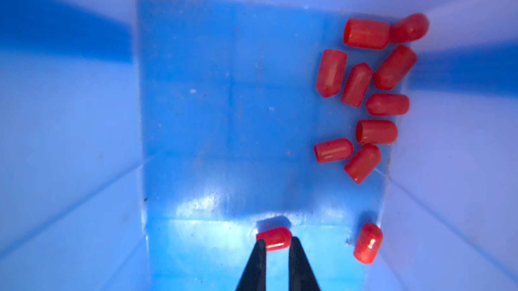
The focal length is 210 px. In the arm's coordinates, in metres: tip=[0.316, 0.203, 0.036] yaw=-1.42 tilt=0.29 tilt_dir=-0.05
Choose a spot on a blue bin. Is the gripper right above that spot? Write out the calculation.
Blue bin: pixel (157, 114)
Where the gripper would land: (279, 221)
Offset right in the picture ≈ -0.059 m
Offset up in the picture ≈ 0.053 m
Picture right, in the arm's axes = (cos(yaw), sin(yaw)) = (cos(-1.42), sin(-1.42)) = (0.150, -0.989)
Picture up, in the arm's axes = (-sin(yaw), cos(yaw)) = (0.989, 0.150)
Move = offset right × picture right + offset up × picture up = -0.059 × (0.150, -0.989) + 0.053 × (0.989, 0.150) = (0.044, 0.066) m
Target = tip + move = (0.316, 0.203) + (0.044, 0.066) = (0.360, 0.269) m
Length of the move = √(0.044² + 0.066²) = 0.079 m
Lined up (within 0.02 m)? 0.079 ≥ 0.02, so no
